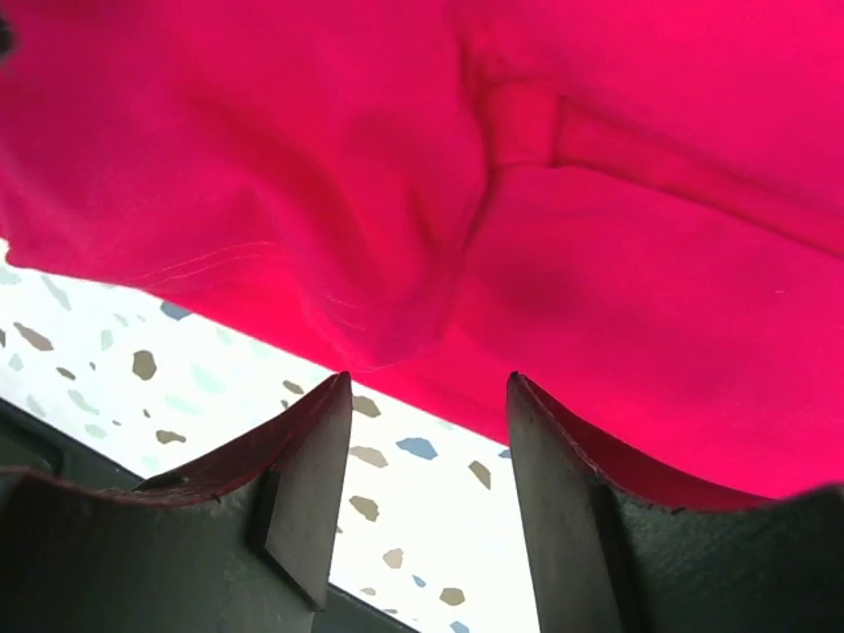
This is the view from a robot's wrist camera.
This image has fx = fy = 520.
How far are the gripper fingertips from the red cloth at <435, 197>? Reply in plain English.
Straight-line range from the fingertips to the red cloth at <435, 197>: 0.06 metres.
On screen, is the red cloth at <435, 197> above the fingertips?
Yes.
